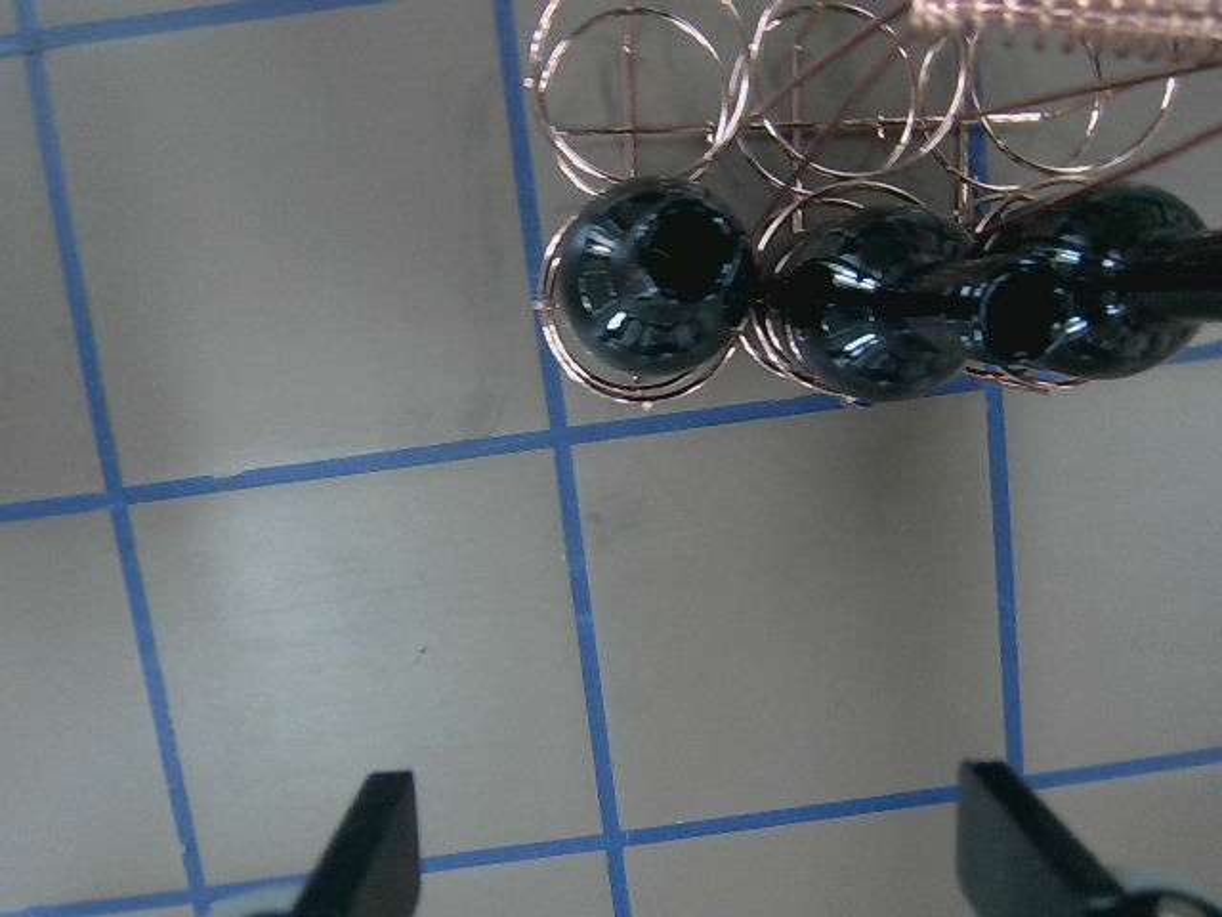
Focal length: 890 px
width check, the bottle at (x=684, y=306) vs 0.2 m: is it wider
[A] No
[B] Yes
A

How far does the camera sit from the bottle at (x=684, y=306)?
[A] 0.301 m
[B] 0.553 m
A

